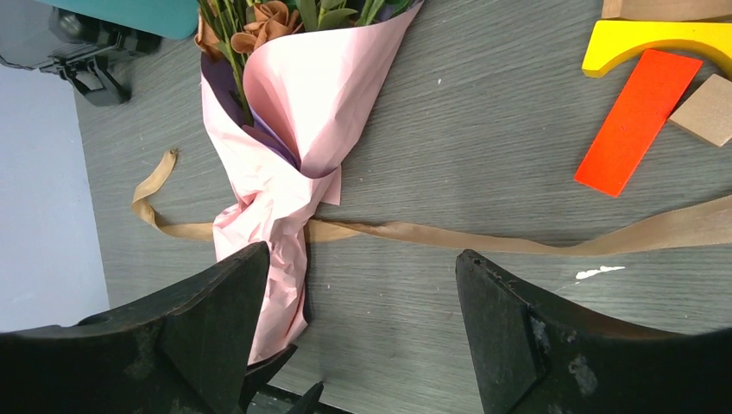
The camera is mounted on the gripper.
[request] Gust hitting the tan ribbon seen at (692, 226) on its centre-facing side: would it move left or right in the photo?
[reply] right
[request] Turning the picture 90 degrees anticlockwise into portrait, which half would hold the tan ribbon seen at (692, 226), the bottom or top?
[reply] top
